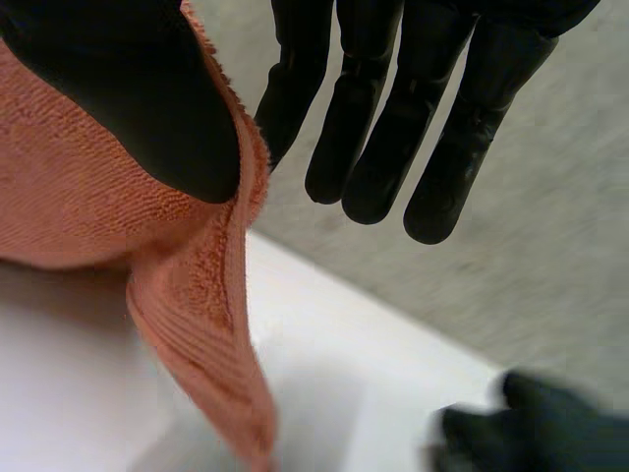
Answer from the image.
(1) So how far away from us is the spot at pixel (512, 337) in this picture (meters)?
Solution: 0.540
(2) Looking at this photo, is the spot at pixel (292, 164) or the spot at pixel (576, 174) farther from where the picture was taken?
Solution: spot at pixel (292, 164)
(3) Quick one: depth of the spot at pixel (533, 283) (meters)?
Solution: 0.522
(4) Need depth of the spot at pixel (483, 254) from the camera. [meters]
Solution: 0.535
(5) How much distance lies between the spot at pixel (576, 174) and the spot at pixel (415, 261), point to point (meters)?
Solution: 0.231
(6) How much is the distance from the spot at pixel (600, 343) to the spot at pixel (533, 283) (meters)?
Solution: 0.115
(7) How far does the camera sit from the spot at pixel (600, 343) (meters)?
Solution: 0.508
